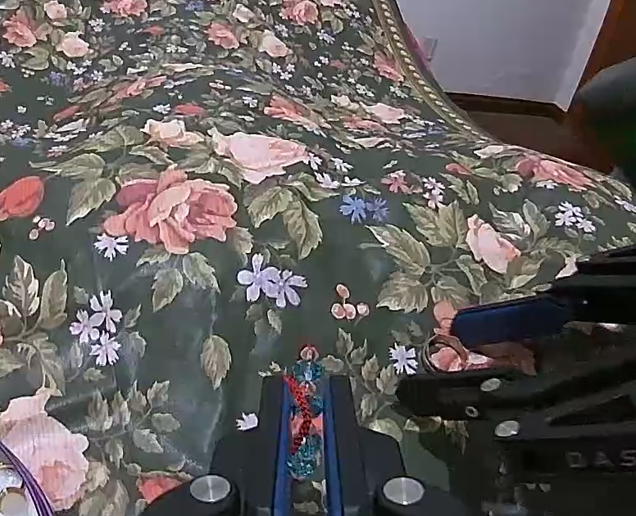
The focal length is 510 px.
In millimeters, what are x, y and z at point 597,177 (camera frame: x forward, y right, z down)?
(336, 210, -61)

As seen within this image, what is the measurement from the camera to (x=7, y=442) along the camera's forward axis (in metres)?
0.14

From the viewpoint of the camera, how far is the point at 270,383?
0.375ft

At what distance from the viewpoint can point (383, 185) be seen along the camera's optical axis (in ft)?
0.88

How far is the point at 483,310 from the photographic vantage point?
215mm

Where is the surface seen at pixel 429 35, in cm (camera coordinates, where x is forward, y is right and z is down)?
(171.4, 41.4, -82.6)

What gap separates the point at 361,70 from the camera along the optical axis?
68.6 centimetres

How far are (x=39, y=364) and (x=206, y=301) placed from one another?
0.07 meters

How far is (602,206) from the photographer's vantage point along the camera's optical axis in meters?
0.28

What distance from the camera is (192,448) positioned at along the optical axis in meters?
0.17

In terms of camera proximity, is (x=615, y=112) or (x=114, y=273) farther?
(x=114, y=273)

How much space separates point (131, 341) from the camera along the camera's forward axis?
183 mm

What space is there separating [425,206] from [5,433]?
0.734 ft

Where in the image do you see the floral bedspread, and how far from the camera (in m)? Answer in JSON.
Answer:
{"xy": [161, 196], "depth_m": 0.228}

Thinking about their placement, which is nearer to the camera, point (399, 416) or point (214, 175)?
point (399, 416)

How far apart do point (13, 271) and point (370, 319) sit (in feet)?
0.52

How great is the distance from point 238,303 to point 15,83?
0.41m

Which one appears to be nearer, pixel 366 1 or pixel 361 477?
pixel 361 477

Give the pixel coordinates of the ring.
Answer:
(441,349)
